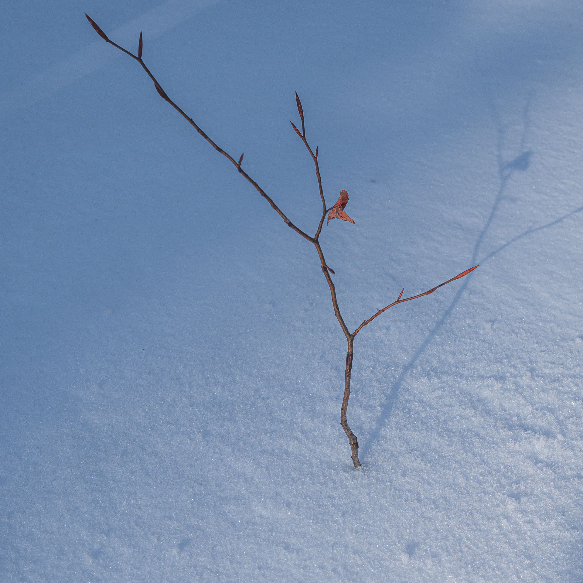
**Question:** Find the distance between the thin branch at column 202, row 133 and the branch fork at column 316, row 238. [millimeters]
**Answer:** About 102 millimetres

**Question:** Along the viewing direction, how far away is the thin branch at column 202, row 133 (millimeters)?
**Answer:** About 370 millimetres

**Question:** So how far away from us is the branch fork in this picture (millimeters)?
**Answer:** About 409 millimetres

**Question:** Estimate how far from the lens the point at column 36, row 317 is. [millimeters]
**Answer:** About 608 millimetres

